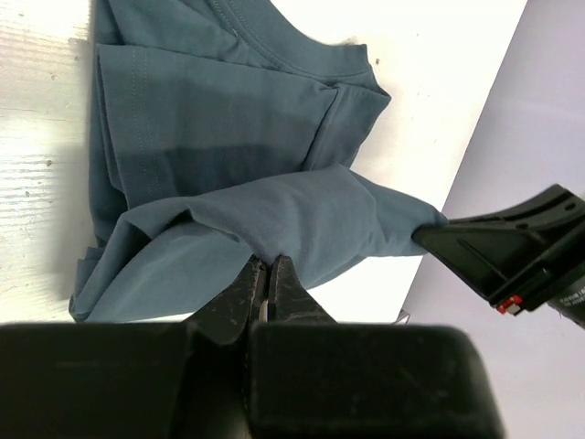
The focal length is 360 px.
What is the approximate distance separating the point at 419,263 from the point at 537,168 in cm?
27.5

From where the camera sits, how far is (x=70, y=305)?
0.207 m

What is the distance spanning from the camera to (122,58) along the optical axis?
180mm

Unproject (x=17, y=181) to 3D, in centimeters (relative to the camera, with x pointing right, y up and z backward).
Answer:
(-13.3, 2.1, -17.6)

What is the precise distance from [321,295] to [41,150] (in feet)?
1.221

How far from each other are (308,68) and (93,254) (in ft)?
0.663

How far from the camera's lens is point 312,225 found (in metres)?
0.190

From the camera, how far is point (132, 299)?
0.669ft

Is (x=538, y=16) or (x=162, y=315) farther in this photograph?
(x=538, y=16)

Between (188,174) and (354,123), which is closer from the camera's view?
(188,174)

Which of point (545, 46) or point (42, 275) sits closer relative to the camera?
point (42, 275)

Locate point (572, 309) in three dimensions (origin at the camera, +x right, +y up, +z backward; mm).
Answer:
(227, -68, -281)

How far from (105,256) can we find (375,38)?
293mm

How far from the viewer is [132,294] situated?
0.201 m

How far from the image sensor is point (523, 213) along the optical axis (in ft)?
0.941

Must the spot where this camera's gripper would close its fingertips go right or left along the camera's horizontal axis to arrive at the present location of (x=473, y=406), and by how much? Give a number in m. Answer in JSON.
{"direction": "right", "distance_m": 0.021}

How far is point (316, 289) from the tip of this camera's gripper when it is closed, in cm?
32.4

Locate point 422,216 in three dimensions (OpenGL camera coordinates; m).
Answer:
(0.114, 0.006, -0.298)

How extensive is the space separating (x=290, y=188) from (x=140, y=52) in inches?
4.14

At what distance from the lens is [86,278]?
211 mm

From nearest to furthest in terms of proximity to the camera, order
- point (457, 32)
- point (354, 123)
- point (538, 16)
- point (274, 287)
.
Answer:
point (274, 287), point (354, 123), point (457, 32), point (538, 16)

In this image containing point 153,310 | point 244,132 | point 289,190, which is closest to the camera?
point 289,190

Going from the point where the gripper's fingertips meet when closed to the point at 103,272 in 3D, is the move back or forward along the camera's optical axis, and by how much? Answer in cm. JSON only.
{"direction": "forward", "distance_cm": 4.3}

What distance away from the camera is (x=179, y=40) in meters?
0.197

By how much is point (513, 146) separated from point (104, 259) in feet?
2.333

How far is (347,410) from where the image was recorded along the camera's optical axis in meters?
0.030

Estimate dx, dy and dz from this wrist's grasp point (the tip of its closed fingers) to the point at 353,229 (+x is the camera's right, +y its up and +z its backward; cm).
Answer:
(4.8, 1.3, -7.8)
